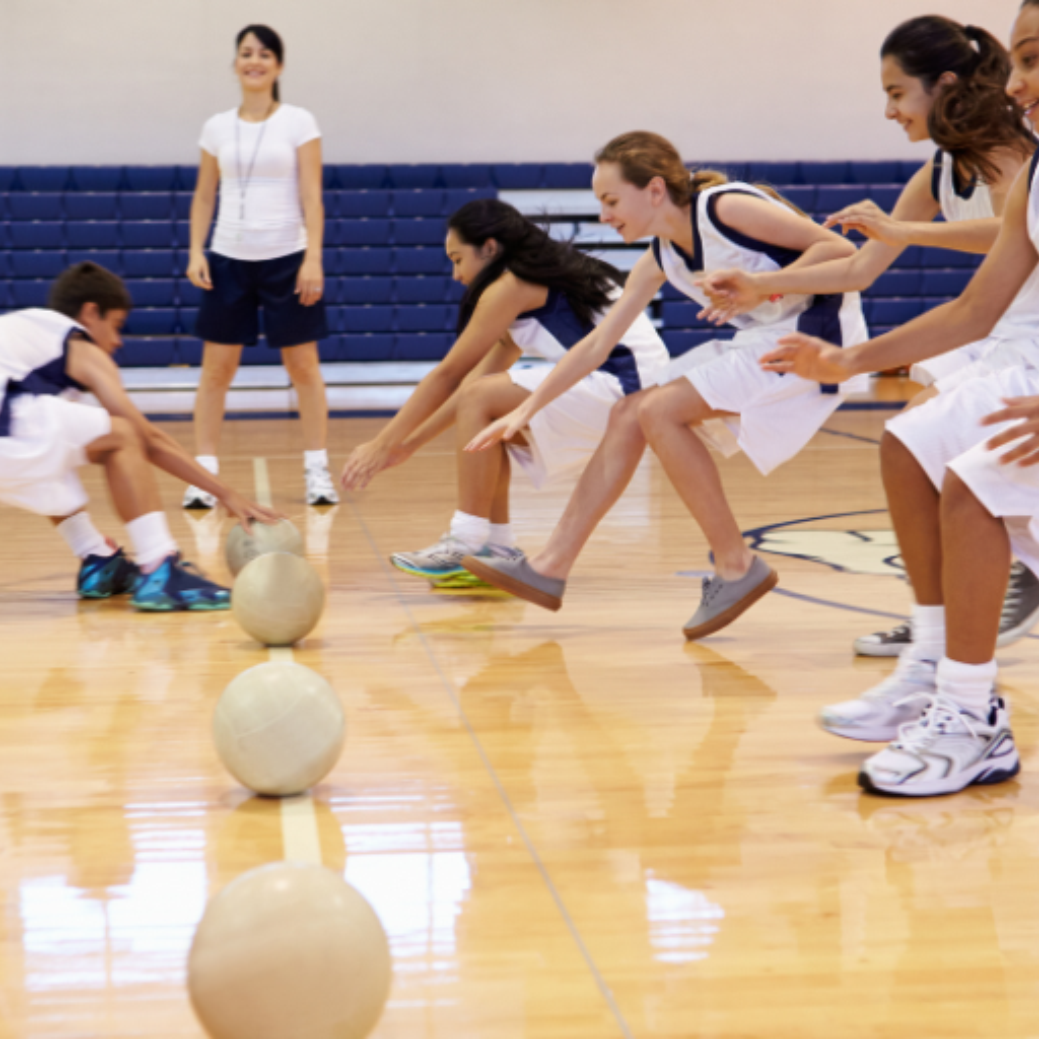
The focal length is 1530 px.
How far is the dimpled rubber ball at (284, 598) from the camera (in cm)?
346.3
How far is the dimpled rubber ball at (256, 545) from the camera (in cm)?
413.3
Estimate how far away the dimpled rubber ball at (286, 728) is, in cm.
238.1
